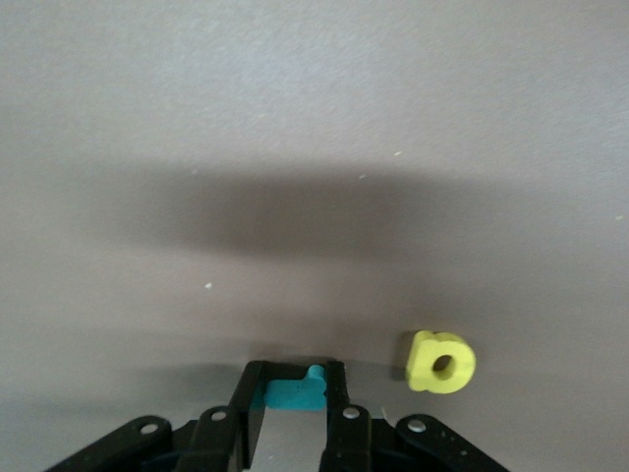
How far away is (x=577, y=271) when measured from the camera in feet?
0.492

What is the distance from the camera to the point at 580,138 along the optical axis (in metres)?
0.136

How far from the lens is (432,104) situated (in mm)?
130

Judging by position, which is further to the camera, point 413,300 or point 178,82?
point 413,300

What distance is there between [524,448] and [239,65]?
20.0cm

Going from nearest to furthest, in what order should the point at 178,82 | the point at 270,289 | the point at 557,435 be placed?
the point at 178,82, the point at 270,289, the point at 557,435

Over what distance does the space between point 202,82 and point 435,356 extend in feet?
0.436

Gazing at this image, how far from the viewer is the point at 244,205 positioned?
13.7 cm

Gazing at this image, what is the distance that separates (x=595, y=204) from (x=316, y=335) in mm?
118

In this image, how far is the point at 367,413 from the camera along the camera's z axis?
4.68 inches

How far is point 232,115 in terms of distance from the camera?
128 mm

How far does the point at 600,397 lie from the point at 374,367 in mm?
103

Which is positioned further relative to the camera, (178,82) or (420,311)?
(420,311)

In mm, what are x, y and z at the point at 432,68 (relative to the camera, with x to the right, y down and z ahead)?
(39, -58, 127)

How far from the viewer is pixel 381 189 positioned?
5.42 inches

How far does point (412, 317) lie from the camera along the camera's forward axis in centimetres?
15.2

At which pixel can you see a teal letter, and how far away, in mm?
[295,391], 151 mm

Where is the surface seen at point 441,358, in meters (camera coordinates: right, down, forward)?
(0.052, 0.049, 0.158)
